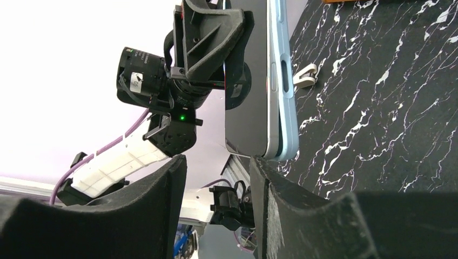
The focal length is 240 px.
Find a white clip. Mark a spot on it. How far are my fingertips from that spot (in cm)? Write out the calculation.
Where the fingertips would meet: at (217, 159), depth ≈ 14.9 cm
White clip: at (304, 80), depth ≈ 57.0 cm
Forward = object depth - fingertip depth = 57.0 - 14.9 = 42.1 cm
Right of the fingertips ≈ 19.0 cm
Down from the fingertips ≈ -14.3 cm
Straight-line distance = sqrt(forward^2 + right^2 + down^2) = sqrt(42.1^2 + 19.0^2 + (-14.3)^2) = 48.4 cm
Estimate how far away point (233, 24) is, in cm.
16.9
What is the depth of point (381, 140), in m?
0.38
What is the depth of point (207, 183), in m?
0.86
